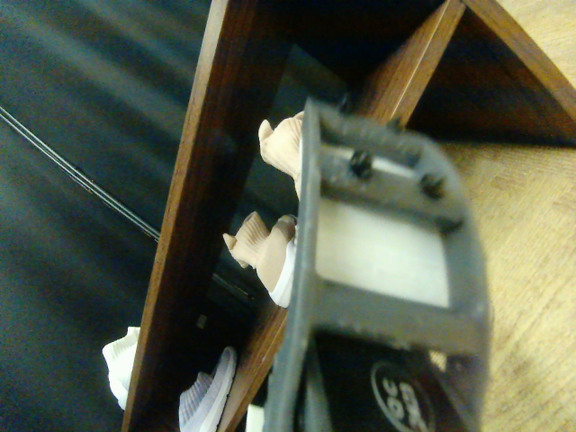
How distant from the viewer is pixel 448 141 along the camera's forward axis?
27.1cm

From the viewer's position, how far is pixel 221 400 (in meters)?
0.265

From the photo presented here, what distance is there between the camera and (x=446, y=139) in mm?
276
